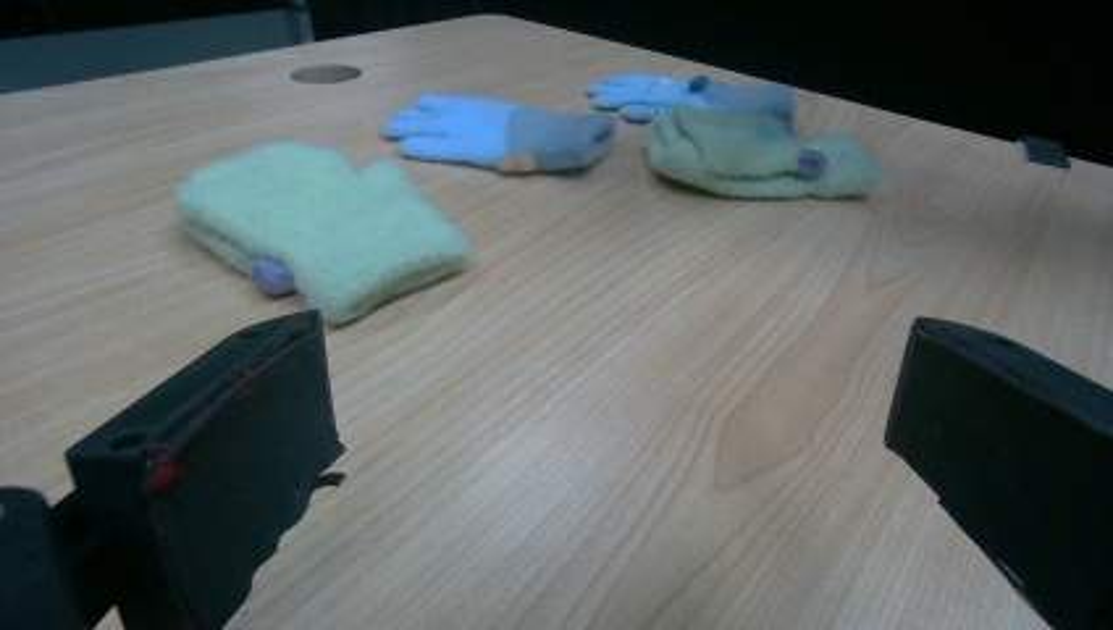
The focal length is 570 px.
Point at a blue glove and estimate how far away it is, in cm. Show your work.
Pixel: (505, 137)
Edges: (393, 121), (606, 150)
Apparent span = sqrt((606 - 393)**2 + (150 - 121)**2) = 215 px
Real span ~ 12.4 cm
Depth = focal length * real span / apparent span = 570 * 12.4 / 215 = 32.9 cm
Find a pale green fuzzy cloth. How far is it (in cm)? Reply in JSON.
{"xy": [284, 203], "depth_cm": 22.1}
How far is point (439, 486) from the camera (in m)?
0.147
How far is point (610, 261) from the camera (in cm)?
23.5
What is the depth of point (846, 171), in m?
0.284
